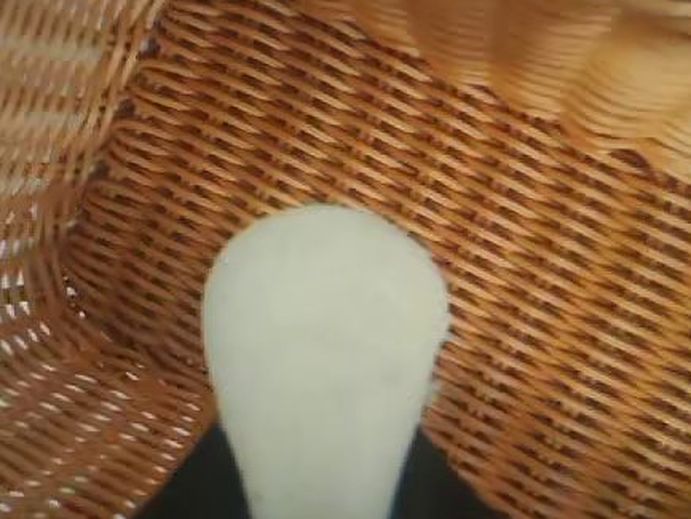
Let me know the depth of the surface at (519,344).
Roughly 234 mm.

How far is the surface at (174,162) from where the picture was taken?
Roughly 250 mm.

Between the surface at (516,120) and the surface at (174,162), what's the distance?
Roughly 103 mm.

